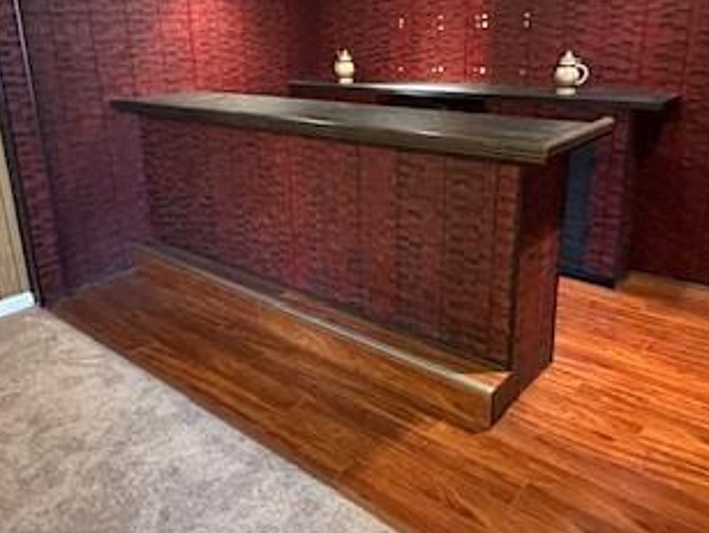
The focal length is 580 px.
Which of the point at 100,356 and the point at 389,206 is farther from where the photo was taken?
the point at 100,356

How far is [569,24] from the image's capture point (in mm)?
3271

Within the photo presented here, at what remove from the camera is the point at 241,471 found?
202cm

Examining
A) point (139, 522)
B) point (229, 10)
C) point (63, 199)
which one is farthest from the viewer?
point (229, 10)

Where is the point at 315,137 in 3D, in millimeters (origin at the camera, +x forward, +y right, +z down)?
(2369, -165, -548)

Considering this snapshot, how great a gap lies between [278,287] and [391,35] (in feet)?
7.41

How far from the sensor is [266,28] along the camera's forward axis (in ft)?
13.7

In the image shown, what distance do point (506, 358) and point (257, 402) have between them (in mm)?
981

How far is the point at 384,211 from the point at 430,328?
0.50 m

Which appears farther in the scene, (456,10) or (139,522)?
(456,10)

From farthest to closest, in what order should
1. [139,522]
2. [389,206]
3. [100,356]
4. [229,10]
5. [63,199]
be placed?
[229,10]
[63,199]
[100,356]
[389,206]
[139,522]

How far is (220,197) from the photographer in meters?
2.98

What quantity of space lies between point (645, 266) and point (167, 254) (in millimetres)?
2766

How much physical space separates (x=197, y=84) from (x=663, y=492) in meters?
3.40

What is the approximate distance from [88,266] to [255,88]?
5.68 feet

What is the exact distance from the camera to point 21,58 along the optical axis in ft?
9.27

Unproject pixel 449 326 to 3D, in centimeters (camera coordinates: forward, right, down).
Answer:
(229, 36, 22)

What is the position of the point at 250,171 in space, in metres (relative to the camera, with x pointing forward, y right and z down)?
(2.77, -0.50, -0.47)

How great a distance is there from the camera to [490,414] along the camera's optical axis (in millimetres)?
2141

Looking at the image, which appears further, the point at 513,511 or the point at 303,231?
the point at 303,231

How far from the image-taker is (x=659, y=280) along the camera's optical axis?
11.1 ft

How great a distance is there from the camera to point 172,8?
3543mm

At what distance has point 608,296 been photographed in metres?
3.21
